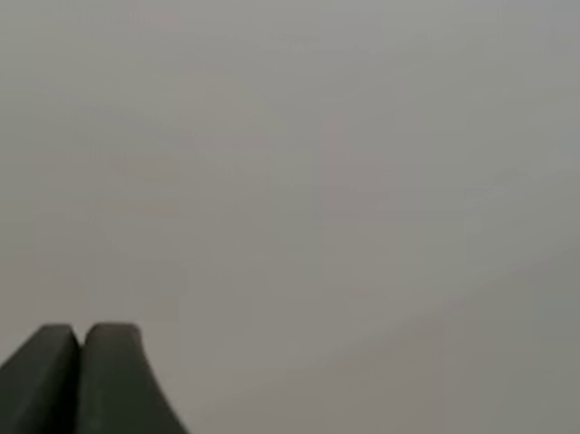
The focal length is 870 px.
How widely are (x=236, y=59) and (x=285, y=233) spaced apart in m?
0.074

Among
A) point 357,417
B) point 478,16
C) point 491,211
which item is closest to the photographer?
point 478,16

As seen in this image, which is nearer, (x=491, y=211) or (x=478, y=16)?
(x=478, y=16)

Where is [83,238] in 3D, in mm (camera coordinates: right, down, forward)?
(-86, 9, 357)

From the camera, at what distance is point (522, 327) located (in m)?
0.372

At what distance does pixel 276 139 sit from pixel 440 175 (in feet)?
0.214

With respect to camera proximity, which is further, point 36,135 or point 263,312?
point 263,312

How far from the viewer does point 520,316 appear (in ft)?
1.215

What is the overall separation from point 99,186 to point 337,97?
102mm

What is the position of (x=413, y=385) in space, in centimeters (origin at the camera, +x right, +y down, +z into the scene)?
(5.0, 7.0, 38.2)

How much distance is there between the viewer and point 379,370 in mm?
379

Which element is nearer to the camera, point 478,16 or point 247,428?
point 478,16

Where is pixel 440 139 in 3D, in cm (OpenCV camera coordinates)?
(5.7, -3.1, 34.3)

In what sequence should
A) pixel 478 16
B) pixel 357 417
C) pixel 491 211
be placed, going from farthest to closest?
pixel 357 417, pixel 491 211, pixel 478 16

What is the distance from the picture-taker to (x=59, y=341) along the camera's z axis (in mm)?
106

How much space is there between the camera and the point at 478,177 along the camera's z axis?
0.349m

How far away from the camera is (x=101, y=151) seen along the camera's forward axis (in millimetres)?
344

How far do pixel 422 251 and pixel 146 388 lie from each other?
27.3cm

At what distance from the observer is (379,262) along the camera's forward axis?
36.2 centimetres

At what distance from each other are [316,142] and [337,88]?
2.3cm

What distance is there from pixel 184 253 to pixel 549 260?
146mm

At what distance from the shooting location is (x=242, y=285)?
36.5cm

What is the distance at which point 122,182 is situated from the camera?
349 mm
